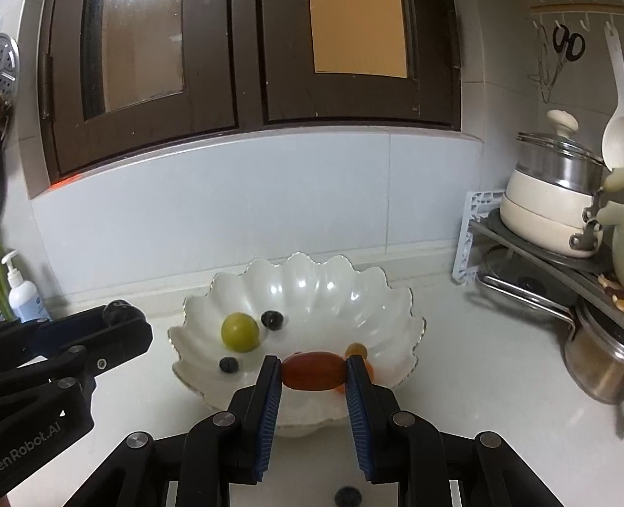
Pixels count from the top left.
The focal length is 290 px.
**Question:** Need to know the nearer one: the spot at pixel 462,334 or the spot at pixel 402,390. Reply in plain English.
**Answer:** Should be the spot at pixel 402,390.

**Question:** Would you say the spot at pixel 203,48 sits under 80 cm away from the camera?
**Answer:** yes

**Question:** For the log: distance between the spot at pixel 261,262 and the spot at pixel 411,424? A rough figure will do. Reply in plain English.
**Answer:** Roughly 38 cm.

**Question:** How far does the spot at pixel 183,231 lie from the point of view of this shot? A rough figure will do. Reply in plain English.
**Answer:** Close to 40 cm.

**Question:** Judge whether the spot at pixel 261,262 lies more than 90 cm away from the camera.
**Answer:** no

